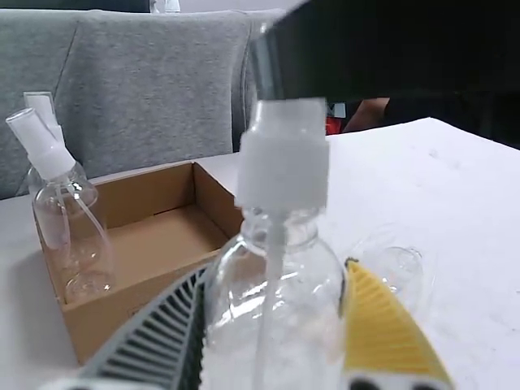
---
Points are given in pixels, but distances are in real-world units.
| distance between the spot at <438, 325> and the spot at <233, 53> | 14.8 inches |
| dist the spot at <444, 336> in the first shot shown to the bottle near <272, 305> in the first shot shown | 9.0 inches |
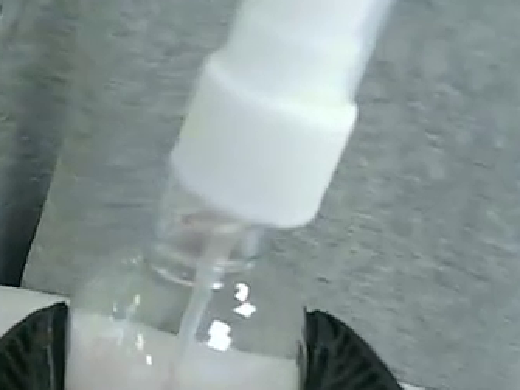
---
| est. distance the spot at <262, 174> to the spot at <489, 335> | 6.8 inches |
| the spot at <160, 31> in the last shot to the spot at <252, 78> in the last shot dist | 4.7 inches |
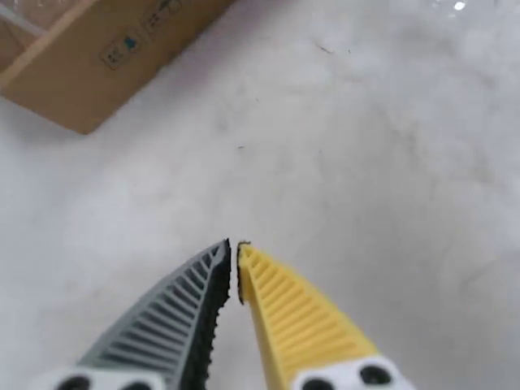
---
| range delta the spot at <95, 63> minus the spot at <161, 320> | 2.5 inches |
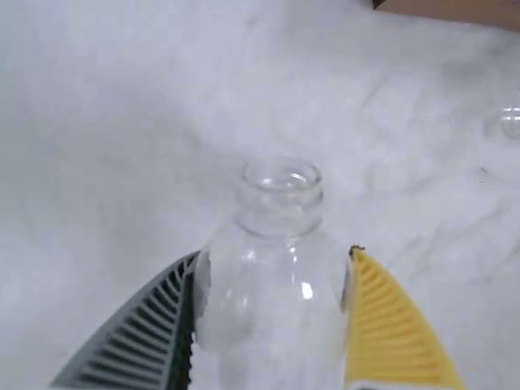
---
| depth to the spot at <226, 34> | 6.5 inches |
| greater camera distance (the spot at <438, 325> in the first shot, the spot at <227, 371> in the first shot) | the spot at <438, 325> in the first shot |
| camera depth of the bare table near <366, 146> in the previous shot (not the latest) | 6.7 inches |
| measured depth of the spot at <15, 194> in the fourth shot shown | 6.3 inches |
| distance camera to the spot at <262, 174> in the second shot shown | 4.3 inches |
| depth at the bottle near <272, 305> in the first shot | 3.9 inches |
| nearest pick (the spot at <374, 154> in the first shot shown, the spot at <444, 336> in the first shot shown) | the spot at <444, 336> in the first shot shown |
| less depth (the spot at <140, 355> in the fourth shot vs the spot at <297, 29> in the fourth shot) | the spot at <140, 355> in the fourth shot |
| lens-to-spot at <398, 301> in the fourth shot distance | 4.1 inches |
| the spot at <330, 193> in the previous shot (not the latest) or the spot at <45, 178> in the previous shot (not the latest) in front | the spot at <330, 193> in the previous shot (not the latest) |
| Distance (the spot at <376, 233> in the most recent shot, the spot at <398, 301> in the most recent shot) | 2.8 inches |
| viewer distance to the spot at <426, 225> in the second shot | 9.3 inches |
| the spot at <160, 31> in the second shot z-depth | 8.5 inches |
